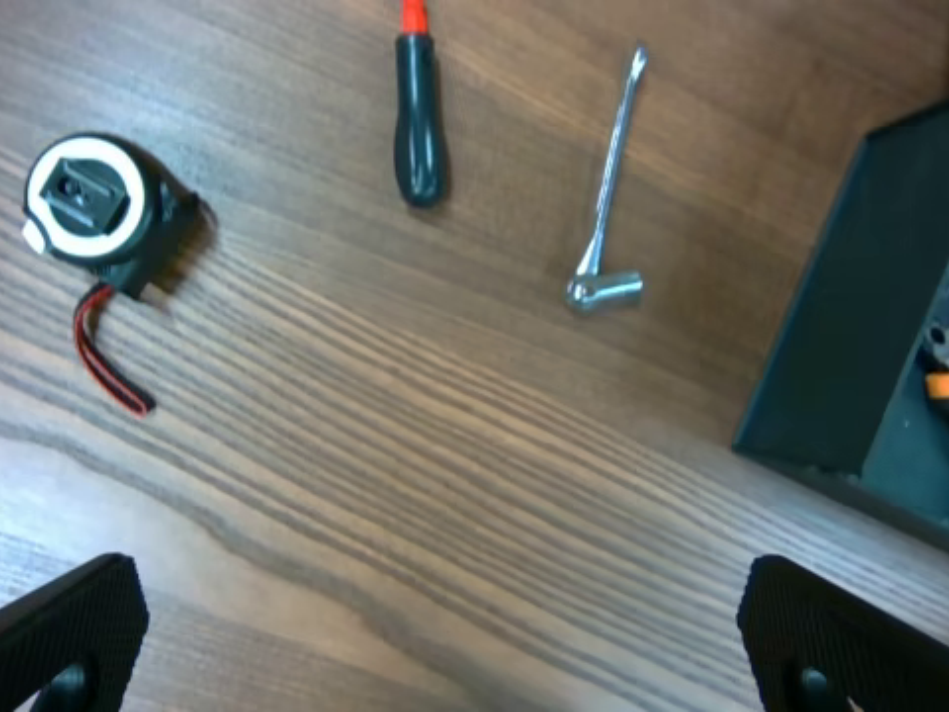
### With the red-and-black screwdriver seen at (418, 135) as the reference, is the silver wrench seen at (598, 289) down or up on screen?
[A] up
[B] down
B

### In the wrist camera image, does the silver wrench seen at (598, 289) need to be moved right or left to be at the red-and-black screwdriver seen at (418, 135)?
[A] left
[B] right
A

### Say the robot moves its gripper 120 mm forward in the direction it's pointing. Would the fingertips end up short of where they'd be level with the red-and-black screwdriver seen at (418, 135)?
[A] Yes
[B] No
A

